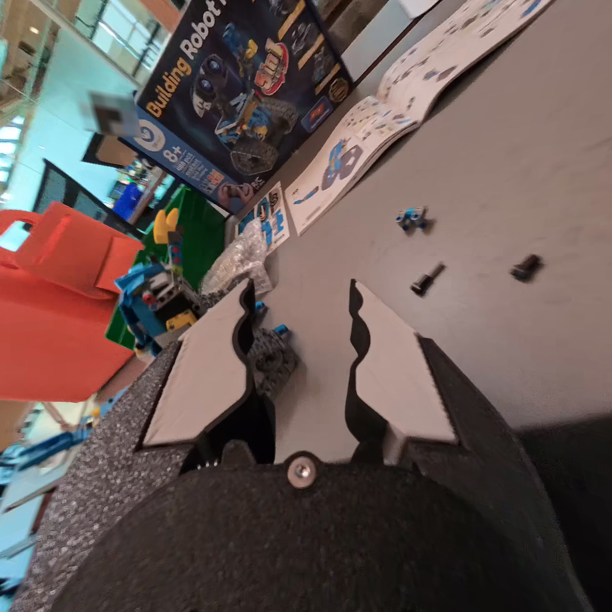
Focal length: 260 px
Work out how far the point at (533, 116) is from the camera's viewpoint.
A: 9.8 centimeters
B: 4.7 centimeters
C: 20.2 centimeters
C: 20.2 centimeters

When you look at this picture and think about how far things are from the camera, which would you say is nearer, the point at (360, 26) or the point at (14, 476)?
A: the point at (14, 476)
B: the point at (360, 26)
A: the point at (14, 476)

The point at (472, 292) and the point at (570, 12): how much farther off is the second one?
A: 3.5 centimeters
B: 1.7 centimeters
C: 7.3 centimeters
A: 3.5 centimeters

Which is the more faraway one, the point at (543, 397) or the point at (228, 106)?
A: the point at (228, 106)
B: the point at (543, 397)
A: the point at (228, 106)

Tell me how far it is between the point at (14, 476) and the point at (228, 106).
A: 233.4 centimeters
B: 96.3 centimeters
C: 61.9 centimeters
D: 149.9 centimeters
D: 149.9 centimeters

